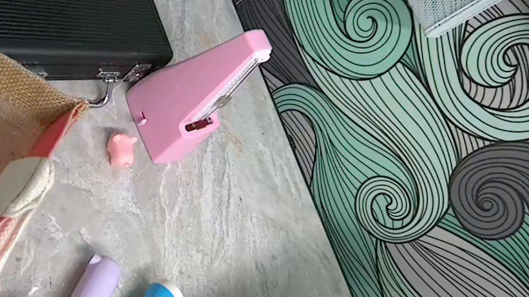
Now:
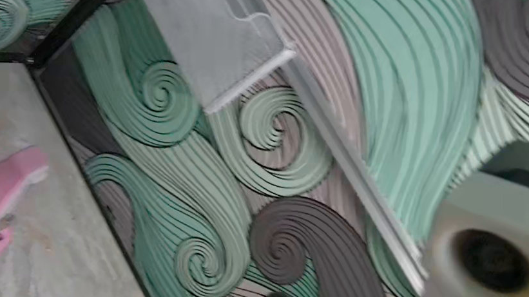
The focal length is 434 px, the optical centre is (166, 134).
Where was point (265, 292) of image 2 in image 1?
[462, 244]
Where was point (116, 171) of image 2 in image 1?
[305, 101]
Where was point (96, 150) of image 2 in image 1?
[286, 80]
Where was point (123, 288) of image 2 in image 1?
[302, 208]
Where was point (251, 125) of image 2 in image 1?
[474, 59]
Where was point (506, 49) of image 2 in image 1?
out of view
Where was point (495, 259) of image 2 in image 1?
moved
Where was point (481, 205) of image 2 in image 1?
out of view
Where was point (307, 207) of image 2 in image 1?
out of view
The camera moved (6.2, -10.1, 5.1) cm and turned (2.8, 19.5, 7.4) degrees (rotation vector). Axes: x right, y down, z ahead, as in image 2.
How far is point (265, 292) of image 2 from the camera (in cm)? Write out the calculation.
Match in image 1: (462, 244)
Lens distortion: small, but non-square pixels can throw off triangulation
Estimated depth: about 74.6 cm
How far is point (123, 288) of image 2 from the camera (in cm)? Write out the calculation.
Match in image 1: (302, 208)
Lens distortion: small, but non-square pixels can throw off triangulation
Estimated depth: about 73.8 cm
